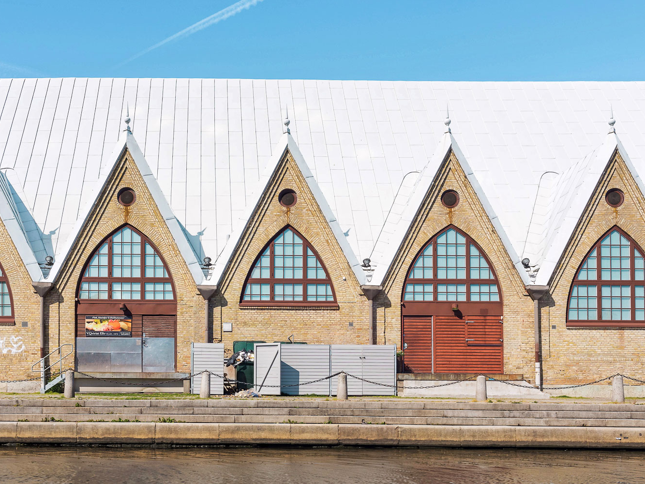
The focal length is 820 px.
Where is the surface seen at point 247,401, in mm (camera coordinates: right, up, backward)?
(-2287, -4894, -25101)

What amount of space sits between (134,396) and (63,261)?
6.33 metres

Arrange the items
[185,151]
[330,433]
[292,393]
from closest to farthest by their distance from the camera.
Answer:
[330,433]
[292,393]
[185,151]

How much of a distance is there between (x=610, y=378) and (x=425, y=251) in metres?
8.51

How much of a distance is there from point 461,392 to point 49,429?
14.5 m

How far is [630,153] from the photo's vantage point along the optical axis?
120 ft

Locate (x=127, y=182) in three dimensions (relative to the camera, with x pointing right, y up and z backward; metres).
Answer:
(-7.51, 2.30, -31.43)

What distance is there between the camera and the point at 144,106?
127 ft

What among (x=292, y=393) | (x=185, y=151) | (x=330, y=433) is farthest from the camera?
(x=185, y=151)

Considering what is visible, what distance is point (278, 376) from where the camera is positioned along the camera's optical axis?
28.2 metres

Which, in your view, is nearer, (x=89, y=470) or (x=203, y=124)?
(x=89, y=470)

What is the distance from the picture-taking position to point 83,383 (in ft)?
99.6

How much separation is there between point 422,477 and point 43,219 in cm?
2017

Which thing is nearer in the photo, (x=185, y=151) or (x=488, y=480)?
(x=488, y=480)

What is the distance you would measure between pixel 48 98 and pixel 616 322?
27405 mm

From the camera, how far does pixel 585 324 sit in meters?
31.7

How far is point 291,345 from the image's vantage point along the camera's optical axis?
2911 centimetres

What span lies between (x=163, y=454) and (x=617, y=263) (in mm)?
19235

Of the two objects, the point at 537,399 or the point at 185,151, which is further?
the point at 185,151

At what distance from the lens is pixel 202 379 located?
2701cm

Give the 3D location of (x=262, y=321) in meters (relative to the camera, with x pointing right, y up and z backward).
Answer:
(-2.31, -3.06, -31.48)

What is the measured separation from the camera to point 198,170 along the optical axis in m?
35.5

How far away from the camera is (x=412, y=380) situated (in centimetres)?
2990
